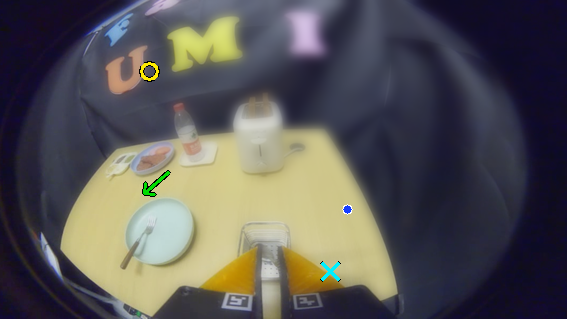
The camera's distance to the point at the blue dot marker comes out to thirty-seven centimetres.
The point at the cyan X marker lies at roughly twenty-three centimetres from the camera.
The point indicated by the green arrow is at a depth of forty centimetres.
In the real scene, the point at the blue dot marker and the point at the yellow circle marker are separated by one hundred six centimetres, point to point.
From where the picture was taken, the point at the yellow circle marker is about fifty-four centimetres away.
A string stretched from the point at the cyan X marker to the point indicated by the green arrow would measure fifty-seven centimetres.
